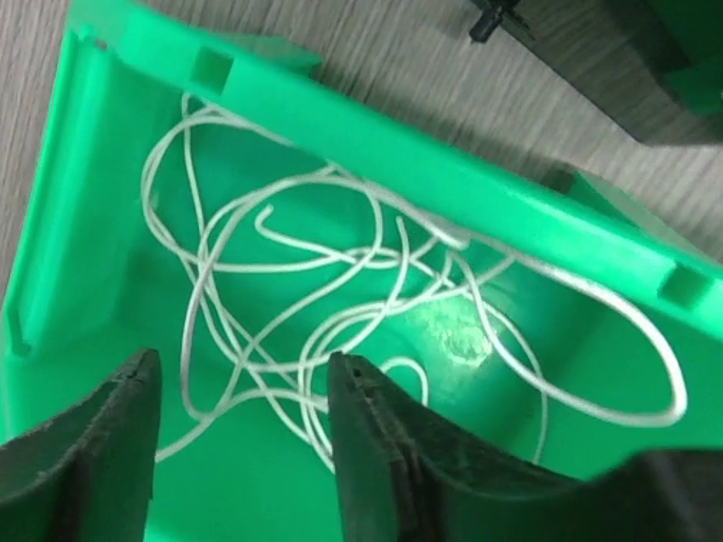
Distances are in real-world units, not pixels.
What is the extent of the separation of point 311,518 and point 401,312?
0.222 ft

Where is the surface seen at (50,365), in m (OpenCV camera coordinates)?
(-0.095, 0.029, 0.176)

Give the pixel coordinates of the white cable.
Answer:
(330, 318)

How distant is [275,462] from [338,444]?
6.2cm

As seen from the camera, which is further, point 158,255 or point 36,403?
point 158,255

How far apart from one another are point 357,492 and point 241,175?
11.0 centimetres

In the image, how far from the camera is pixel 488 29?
0.159m

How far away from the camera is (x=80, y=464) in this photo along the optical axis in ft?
0.245

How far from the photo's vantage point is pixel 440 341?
201 mm

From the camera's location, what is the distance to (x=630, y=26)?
0.541 feet

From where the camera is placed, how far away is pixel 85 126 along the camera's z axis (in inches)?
5.80

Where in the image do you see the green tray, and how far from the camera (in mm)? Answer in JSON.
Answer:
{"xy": [461, 170], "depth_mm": 109}

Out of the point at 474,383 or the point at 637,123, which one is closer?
the point at 637,123

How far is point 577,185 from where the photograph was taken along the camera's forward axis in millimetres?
180

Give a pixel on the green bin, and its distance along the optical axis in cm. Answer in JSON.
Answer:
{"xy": [52, 185], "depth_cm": 15.7}

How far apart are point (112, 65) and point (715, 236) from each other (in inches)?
6.58

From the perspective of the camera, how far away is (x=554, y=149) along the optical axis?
182 mm

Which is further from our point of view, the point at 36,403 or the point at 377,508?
the point at 36,403

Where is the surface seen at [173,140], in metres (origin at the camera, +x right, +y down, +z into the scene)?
(-0.058, -0.040, 0.184)

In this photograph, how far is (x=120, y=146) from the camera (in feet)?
0.531
